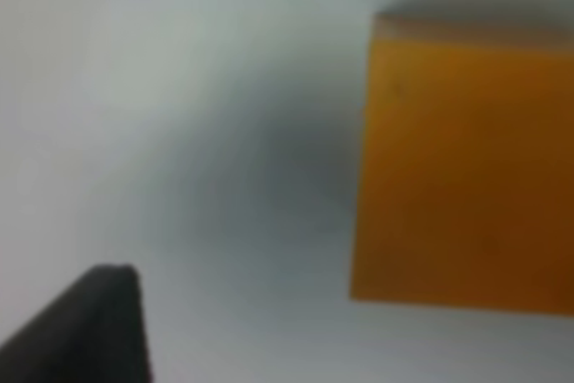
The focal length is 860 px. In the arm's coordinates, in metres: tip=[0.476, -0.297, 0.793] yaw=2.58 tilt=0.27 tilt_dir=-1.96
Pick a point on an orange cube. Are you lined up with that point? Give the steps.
Orange cube: pixel (493, 173)
Where the gripper would land: (387, 277)
Offset right in the picture ≈ 0.016 m
Offset up in the picture ≈ 0.016 m
Picture right, in the arm's axes = (cos(yaw), sin(yaw)) = (cos(2.58), sin(2.58)) = (-0.846, 0.533)
Picture up, in the arm's axes = (-sin(yaw), cos(yaw)) = (-0.533, -0.846)
Move = offset right × picture right + offset up × picture up = 0.016 × (-0.846, 0.533) + 0.016 × (-0.533, -0.846) = (-0.022, -0.005) m
Goal = tip + move = (0.476, -0.297) + (-0.022, -0.005) = (0.454, -0.302) m
Length of the move = √((-0.022)² + (-0.005)²) = 0.023 m
Lined up (within 0.02 m)? 0.023 ≥ 0.02, so no
